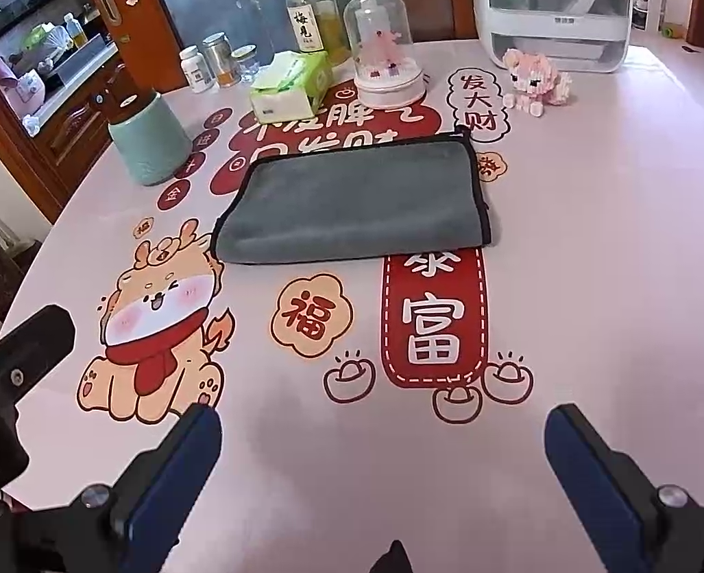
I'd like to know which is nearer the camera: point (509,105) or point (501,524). point (501,524)
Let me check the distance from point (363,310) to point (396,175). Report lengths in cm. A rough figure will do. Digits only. 17
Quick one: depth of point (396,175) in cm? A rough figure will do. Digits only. 47
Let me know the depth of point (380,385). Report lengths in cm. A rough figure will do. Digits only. 34
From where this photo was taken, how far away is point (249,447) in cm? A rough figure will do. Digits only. 33
